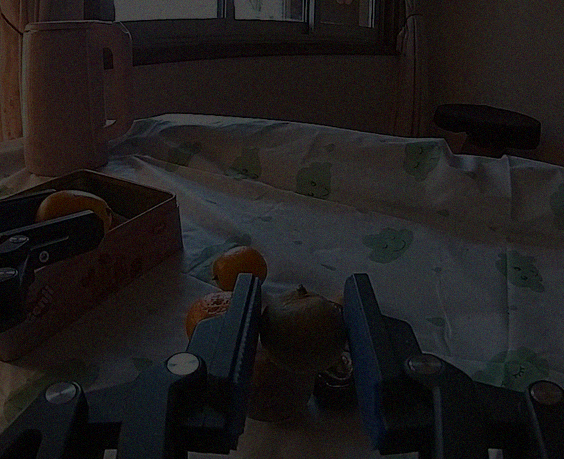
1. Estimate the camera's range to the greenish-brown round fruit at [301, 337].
11 centimeters.
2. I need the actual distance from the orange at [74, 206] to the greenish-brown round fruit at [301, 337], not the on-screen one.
13 centimeters.
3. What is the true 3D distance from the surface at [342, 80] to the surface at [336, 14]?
39 centimeters.
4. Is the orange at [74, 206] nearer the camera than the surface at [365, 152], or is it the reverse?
The orange at [74, 206].
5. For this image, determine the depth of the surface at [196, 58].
139 centimeters.
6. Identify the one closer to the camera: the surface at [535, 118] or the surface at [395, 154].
The surface at [395, 154].
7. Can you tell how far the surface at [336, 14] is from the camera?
197 centimeters.
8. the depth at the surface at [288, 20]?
175 centimeters.
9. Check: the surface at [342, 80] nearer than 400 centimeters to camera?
Yes.
